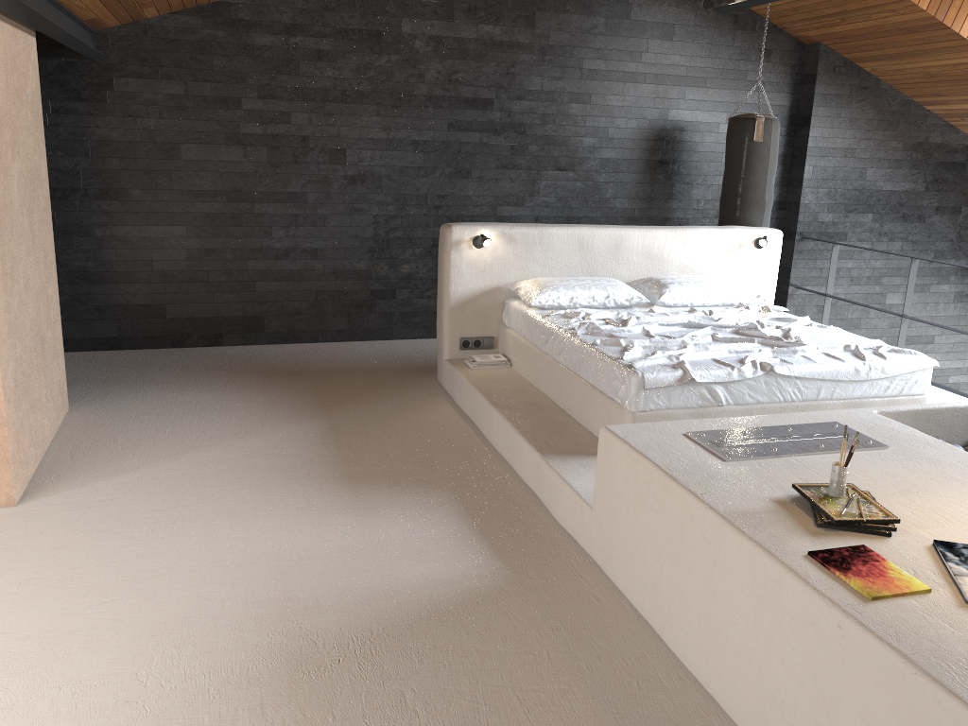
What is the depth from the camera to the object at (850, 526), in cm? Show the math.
Edges: (810, 505), (896, 529)
Real size parallel to the image plane ≈ 27.9 cm
Apparent size = √((896 − 810)² + (529 − 505)²) = 89 px
Focal length ≈ 840 px
Distance from the camera = focal length × real size ÷ apparent size = 840 × 27.9 ÷ 89 = 263.3 cm
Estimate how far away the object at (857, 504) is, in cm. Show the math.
Edges: (842, 511), (866, 520)
Real size parallel to the image plane ≈ 7.8 cm
Apparent size = √((866 − 842)² + (520 − 511)²) = 26 px
Distance from the camera = focal length × real size ÷ apparent size = 840 × 7.8 ÷ 26 = 252.0 cm
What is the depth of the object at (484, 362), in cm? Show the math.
Edges: (464, 362), (508, 360)
Real size parallel to the image plane ≈ 29.8 cm
Apparent size = √((508 − 464)² + (362 − 360)²) = 44 px
Distance from the camera = focal length × real size ÷ apparent size = 840 × 29.8 ÷ 44 = 568.9 cm
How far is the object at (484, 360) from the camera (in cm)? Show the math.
Edges: (465, 361), (509, 360)
Real size parallel to the image plane ≈ 29.0 cm
Apparent size = √((509 − 465)² + (361 − 360)²) = 44 px
Distance from the camera = focal length × real size ÷ apparent size = 840 × 29.0 ÷ 44 = 553.6 cm
